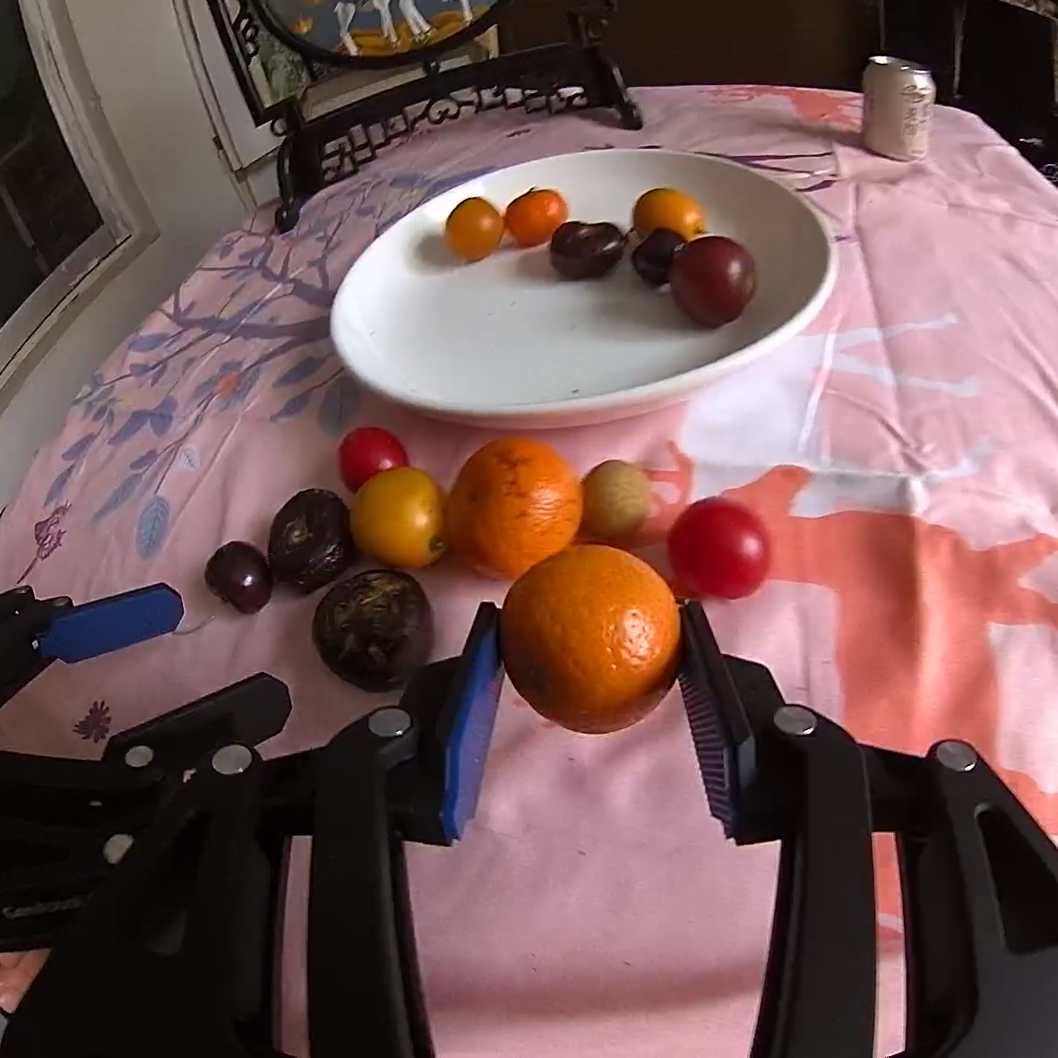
Can you confirm whether the red cherry tomato at (718, 546) is wider than 1.8 cm?
Answer: Yep.
Along the horizontal axis of the image, is the red cherry tomato at (718, 546) left or right of the pink cloth at (997, 477)?
Answer: left
